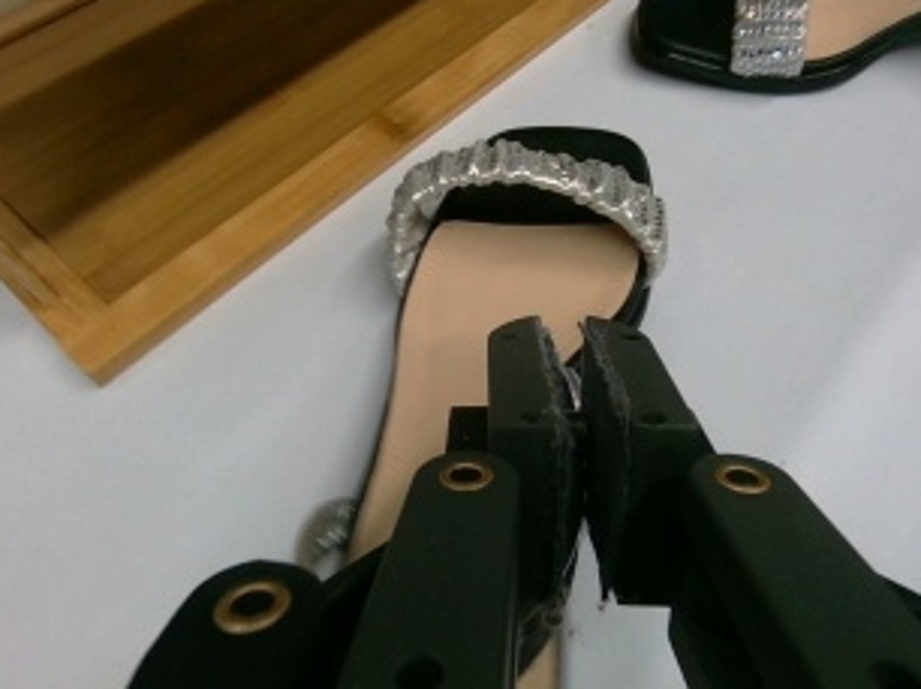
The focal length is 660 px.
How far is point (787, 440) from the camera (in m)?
0.22
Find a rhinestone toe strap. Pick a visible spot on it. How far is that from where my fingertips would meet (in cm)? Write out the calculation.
Where the fingertips would meet: pixel (561, 371), depth ≈ 11.4 cm
Rhinestone toe strap: pixel (769, 28), depth ≈ 28.6 cm
Forward = object depth − fingertip depth = 28.6 − 11.4 = 17.2 cm
Right of the fingertips ≈ 10.6 cm
Down from the fingertips ≈ -14.0 cm
Distance = √(forward² + right² + down²) = √(17.2² + 10.6² + (-14.0)²) = 24.6 cm
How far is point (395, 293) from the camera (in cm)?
25.2
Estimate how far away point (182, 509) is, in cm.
20.8
